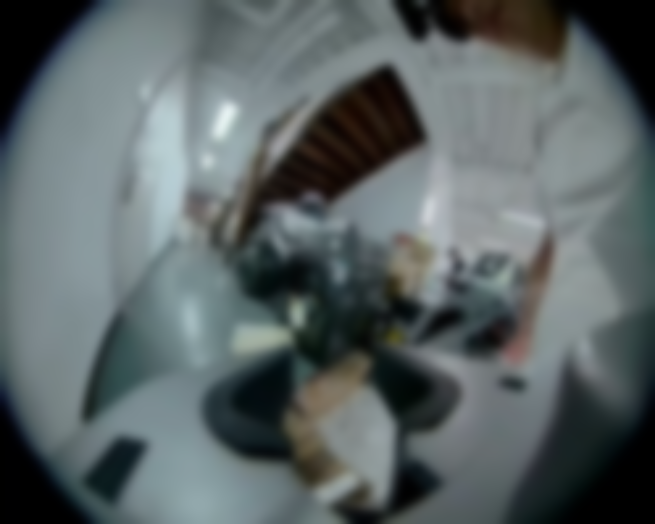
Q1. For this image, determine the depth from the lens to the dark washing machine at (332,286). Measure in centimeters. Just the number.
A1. 81.8

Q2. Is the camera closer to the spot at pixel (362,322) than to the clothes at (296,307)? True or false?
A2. false

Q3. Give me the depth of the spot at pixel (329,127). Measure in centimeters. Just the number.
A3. 148.2

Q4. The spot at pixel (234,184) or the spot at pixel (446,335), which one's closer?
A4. spot at pixel (446,335)

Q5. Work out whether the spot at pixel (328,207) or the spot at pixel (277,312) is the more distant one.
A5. spot at pixel (328,207)

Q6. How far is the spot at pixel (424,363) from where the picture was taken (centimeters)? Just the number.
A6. 6.7

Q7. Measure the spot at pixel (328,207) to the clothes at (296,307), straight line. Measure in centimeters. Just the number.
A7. 235.7

